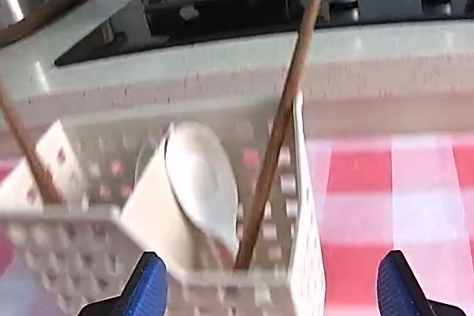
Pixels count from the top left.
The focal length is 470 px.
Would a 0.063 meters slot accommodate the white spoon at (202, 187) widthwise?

yes

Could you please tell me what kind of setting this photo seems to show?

It looks like a kitchen, with a stovetop set into a light counter in the background.

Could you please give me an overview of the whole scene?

A pale basket with holes in its sides holds a white spoon and long brown sticks or handles. It is next to a checked cloth, with a light counter and a dark stovetop behind it. The blue and black tips of a gripper show at the bottom edge.

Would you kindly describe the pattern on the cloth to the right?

The cloth has a checked pattern in red or pink and white.

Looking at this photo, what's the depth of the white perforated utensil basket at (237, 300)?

0.199 meters

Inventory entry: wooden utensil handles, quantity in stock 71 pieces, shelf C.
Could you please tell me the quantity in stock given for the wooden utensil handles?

The quantity in stock is 71 pieces.

